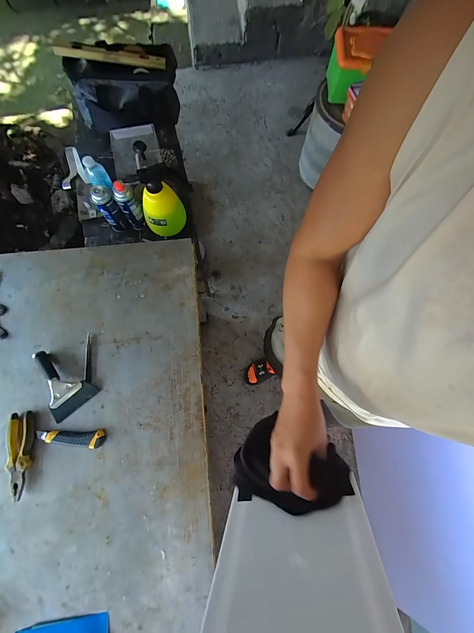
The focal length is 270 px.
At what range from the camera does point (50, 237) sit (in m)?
1.445

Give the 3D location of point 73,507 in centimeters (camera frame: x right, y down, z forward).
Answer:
(-38.5, 44.9, 62.5)

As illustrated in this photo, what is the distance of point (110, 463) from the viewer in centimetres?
64.4

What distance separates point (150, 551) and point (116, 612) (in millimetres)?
131

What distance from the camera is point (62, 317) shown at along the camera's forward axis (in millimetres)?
729

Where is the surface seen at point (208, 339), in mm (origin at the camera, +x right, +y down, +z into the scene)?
(-158, 129, 1465)

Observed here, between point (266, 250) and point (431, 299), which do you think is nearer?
point (431, 299)

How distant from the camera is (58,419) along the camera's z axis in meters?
0.665

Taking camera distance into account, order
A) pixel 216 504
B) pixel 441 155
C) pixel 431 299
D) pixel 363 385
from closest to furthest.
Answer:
pixel 441 155 → pixel 431 299 → pixel 363 385 → pixel 216 504

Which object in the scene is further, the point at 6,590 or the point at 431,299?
the point at 6,590

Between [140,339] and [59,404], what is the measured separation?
24.5cm

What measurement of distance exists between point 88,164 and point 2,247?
1095mm

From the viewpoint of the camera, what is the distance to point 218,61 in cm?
191.8

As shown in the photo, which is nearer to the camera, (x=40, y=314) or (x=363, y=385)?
(x=363, y=385)

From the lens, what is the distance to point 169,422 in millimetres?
670

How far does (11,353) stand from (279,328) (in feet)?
2.364

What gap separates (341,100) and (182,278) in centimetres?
126.1

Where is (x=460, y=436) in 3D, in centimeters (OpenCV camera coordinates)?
(26.9, 14.5, 31.9)

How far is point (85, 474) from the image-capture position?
63.8cm

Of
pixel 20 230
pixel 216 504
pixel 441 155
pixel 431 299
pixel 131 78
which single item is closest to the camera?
pixel 441 155

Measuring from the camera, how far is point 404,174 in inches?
8.10

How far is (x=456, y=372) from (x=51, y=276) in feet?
2.960

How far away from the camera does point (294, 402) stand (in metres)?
0.401
